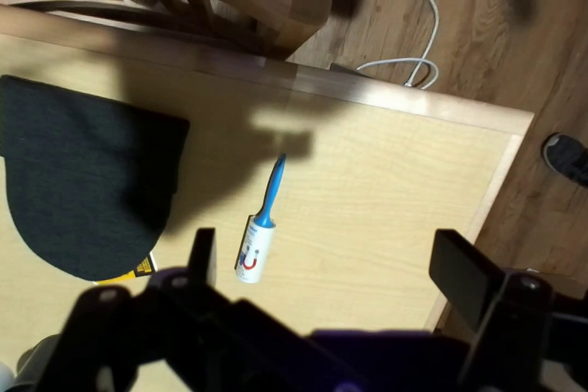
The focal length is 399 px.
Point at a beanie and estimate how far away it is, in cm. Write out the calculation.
Position in the image: (87, 179)
Edges: (5, 167), (170, 207)
Size in the image = √((170 - 5)² + (207 - 167)²) = 170 px
True size ≈ 18.3 cm
Depth = focal length × true size / size in the image = 399 × 18.3 / 170 = 43.0 cm
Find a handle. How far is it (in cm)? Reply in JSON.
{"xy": [271, 191], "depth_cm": 47.2}
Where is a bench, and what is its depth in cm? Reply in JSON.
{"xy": [358, 245], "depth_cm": 51.3}
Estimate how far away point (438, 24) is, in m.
1.153
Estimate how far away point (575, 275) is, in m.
1.504
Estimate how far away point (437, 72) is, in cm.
118.0
